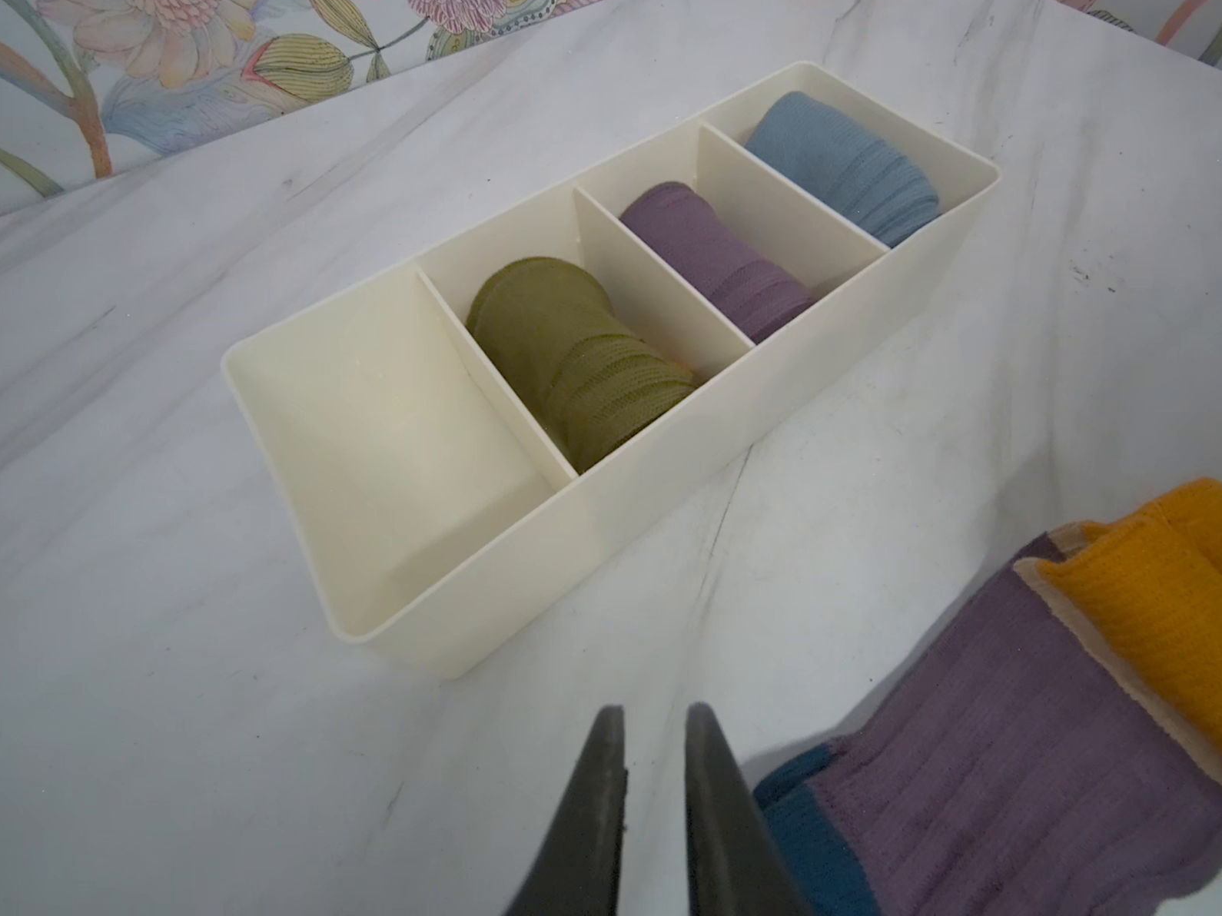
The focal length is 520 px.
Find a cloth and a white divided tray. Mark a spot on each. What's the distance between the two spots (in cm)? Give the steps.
Cloth: pixel (828, 155), depth: about 23.0 cm
White divided tray: pixel (449, 520), depth: about 21.6 cm
Difference in the image plane: about 22.2 cm
Depth difference = 23.0 - 21.6 = 1.4 cm
Distance = sqrt(difference in the image plane^2 + depth difference^2) = sqrt(22.2^2 + 1.4^2) = 22.2 cm
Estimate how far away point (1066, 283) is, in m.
0.281
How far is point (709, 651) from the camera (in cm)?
19.3
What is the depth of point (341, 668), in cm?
19.2
